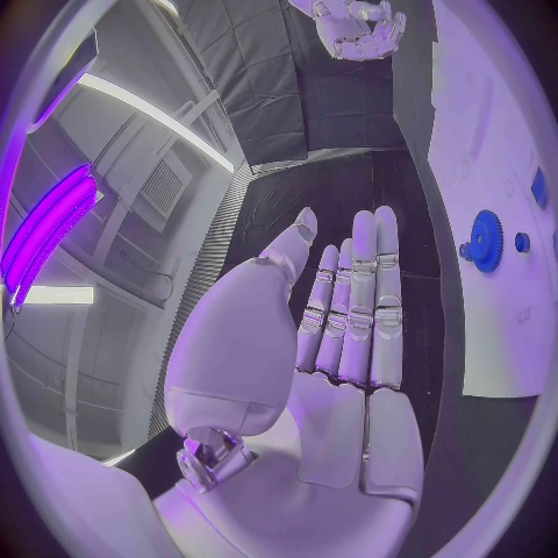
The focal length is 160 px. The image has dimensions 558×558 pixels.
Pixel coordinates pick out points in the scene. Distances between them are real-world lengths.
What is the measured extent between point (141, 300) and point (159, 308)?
0.211 m

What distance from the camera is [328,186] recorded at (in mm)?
944

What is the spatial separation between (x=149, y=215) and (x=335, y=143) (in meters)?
1.885

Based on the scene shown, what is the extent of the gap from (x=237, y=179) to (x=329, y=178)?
1.002 metres

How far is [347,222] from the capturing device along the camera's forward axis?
32.01 inches

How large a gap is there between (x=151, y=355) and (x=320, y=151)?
2133 millimetres

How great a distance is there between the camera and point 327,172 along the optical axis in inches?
38.93

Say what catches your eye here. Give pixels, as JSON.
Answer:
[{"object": "gear", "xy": [485, 241]}]

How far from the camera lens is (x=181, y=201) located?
1607 millimetres

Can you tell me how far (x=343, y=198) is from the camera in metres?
0.869

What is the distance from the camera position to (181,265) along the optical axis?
148.3 centimetres

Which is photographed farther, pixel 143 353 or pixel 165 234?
pixel 165 234

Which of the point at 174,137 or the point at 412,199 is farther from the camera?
the point at 174,137

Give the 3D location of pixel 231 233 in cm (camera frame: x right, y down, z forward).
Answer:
(-39.9, -31.2, 122.0)

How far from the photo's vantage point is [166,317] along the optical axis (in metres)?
1.321

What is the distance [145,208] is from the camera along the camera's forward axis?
1.259 meters

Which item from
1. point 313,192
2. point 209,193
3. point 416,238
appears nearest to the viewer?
point 416,238

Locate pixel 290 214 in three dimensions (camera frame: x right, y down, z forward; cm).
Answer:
(5.8, -35.3, 100.5)
